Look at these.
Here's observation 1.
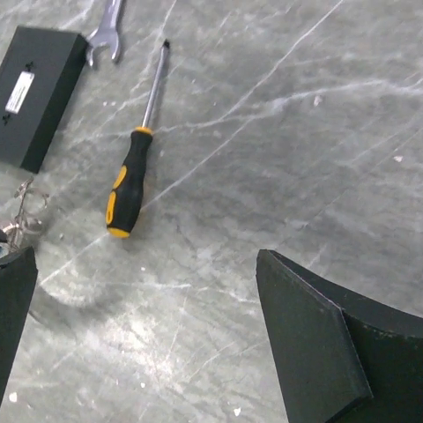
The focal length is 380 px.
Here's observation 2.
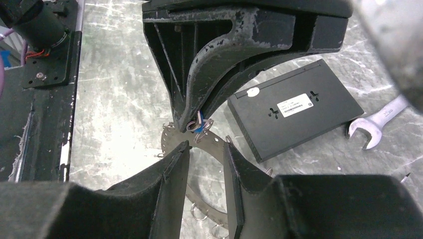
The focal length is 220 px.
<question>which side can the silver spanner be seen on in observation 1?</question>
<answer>left</answer>
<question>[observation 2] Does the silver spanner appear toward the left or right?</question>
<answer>right</answer>
